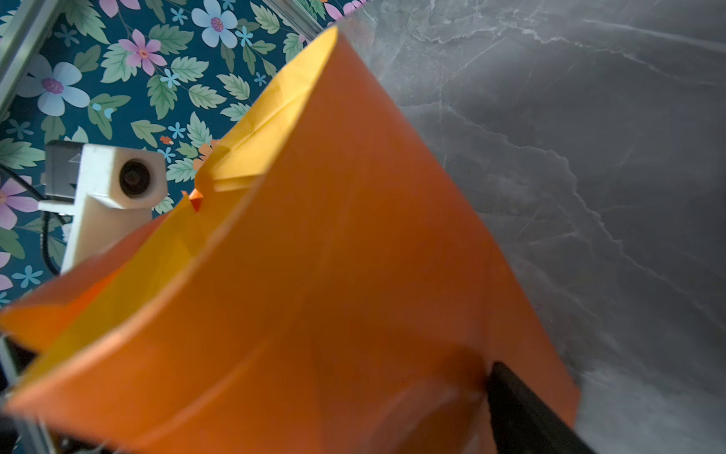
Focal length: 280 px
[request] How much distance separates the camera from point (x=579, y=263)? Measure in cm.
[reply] Roughly 18 cm.
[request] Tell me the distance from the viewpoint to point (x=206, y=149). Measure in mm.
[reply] Depth: 636 mm.
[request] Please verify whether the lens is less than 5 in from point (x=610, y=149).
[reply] no
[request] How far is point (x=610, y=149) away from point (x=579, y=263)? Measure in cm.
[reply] Just about 7 cm.
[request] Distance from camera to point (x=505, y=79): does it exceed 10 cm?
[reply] yes
